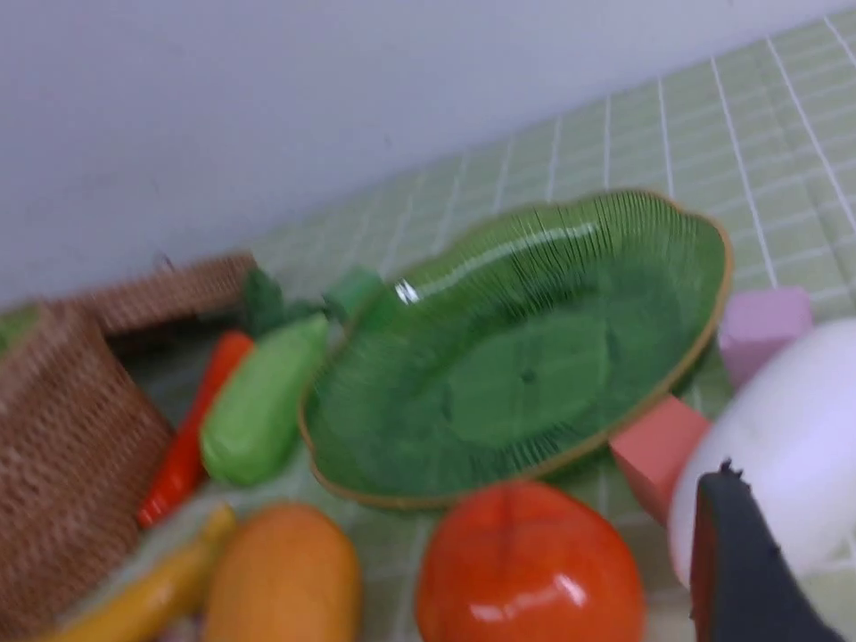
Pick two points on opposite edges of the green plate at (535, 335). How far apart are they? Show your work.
Actual size ≈ 24.2 cm
Edge pixels: (316, 473), (719, 226)
Size in pixels = sqrt((719 - 316)^2 + (473 - 226)^2) = 473 px
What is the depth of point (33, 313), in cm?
53.3
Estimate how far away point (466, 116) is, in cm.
77.9
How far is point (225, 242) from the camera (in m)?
0.89
